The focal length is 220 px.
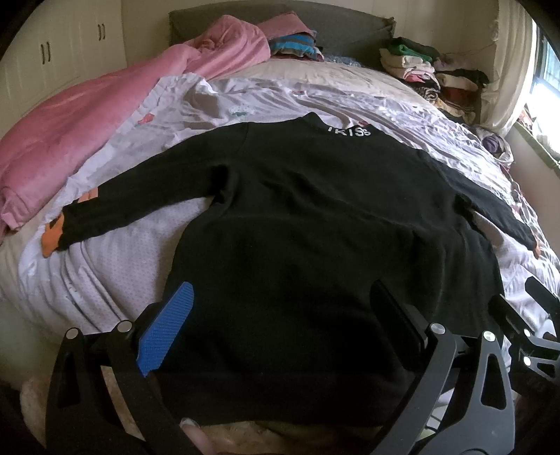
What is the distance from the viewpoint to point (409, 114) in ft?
1.839

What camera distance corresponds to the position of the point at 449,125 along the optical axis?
1.877ft

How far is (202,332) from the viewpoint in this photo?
0.149m

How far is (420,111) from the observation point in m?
0.594

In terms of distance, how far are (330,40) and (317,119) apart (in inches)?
70.45

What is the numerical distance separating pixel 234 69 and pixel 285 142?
34.67 inches

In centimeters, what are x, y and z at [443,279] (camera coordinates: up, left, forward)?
(-5.9, -18.1, 18.5)

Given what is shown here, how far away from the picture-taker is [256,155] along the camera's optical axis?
0.303 m

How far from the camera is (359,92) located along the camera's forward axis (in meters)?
0.614

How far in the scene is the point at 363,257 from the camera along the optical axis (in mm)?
200

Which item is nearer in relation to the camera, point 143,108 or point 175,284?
point 175,284

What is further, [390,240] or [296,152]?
[296,152]

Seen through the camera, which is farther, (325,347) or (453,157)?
(453,157)

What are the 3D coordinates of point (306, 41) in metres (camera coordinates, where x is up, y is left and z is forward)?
(1.427, -0.206, 1.191)

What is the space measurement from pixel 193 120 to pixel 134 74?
1.229ft

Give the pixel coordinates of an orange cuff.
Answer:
(51, 238)

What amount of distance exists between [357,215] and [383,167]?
0.138 meters

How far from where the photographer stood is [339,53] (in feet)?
4.701
